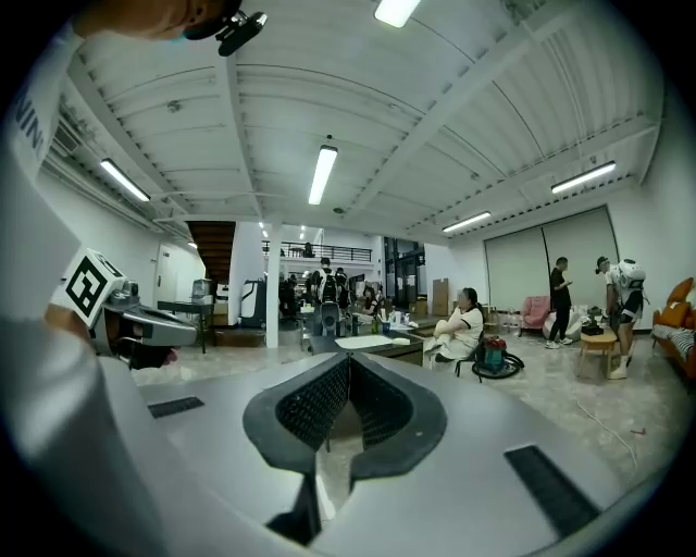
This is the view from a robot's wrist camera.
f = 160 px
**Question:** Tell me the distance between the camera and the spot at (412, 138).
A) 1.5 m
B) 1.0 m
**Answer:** A

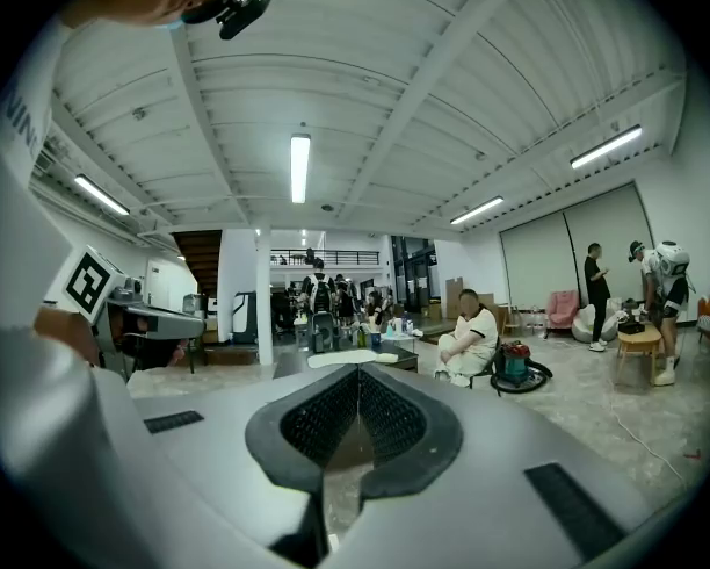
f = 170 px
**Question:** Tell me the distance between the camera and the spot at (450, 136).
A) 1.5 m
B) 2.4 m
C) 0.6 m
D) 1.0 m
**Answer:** A

